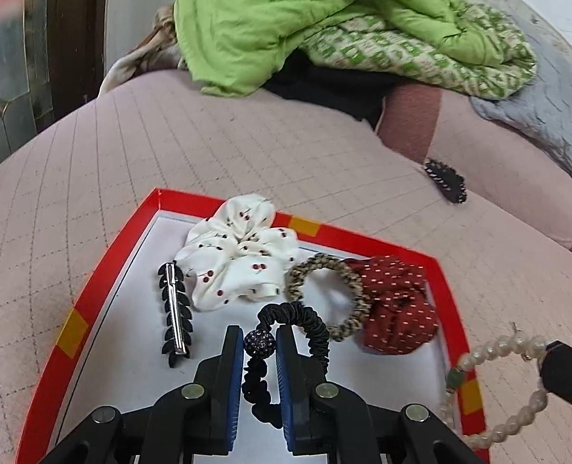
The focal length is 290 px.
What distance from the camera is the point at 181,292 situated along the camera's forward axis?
0.167 metres

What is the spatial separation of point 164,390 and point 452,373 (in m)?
0.206

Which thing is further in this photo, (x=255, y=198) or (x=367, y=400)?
(x=255, y=198)

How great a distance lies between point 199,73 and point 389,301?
1.560 feet

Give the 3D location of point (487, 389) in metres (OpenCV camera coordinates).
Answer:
(0.193, 0.138, 0.195)

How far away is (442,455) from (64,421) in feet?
0.572

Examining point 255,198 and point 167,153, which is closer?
point 255,198

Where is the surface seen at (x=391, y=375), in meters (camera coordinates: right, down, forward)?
(0.077, 0.098, 0.179)

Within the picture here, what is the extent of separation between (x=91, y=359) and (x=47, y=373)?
0.118 feet

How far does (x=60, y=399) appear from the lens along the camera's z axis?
102mm

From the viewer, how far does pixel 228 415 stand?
69 millimetres

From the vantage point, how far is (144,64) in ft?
1.761

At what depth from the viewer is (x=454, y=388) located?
17.4 cm

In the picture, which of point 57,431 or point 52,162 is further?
point 52,162

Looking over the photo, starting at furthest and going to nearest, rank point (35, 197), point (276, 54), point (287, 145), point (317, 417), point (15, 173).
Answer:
point (276, 54) > point (287, 145) > point (15, 173) > point (35, 197) > point (317, 417)

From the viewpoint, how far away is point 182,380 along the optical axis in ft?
0.459

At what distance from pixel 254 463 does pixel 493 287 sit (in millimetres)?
352

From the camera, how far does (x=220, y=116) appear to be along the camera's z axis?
1.381 feet

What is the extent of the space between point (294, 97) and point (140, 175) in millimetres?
358

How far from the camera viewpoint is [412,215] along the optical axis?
1.201 feet

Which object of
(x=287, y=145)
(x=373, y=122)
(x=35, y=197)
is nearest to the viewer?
(x=35, y=197)

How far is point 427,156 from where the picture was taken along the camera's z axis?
21.96 inches

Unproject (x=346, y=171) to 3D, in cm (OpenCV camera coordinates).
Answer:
(8.5, -8.5, 39.7)
